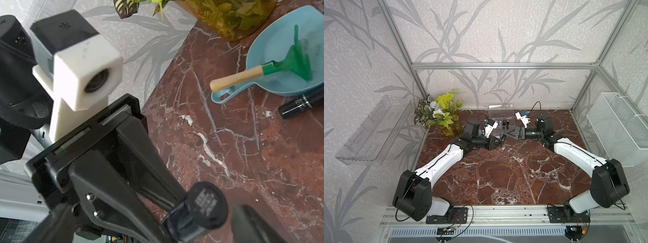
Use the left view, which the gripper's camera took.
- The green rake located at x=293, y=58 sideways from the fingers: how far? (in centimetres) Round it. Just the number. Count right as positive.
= 22
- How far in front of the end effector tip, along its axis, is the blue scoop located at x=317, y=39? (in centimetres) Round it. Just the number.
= 27
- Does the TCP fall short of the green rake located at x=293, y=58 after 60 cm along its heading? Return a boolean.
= False
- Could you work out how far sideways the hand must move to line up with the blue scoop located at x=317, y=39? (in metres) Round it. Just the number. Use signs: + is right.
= 0.25
